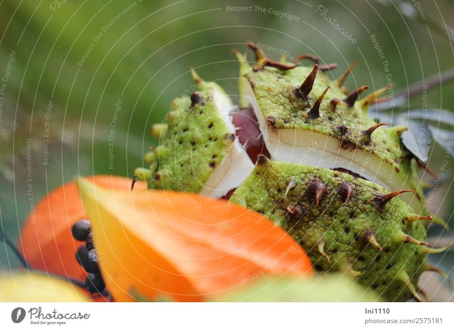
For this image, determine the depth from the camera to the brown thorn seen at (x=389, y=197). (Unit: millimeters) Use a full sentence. Relative to the camera, the brown thorn seen at (x=389, y=197) sits at a depth of 141 mm.
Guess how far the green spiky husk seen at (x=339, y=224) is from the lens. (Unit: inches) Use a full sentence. The range from the camera to the green spiky husk seen at (x=339, y=224) is 5.5 in.
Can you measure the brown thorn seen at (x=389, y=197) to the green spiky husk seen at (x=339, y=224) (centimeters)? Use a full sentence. Between the brown thorn seen at (x=389, y=197) and the green spiky husk seen at (x=339, y=224), the distance is 1.2 cm.
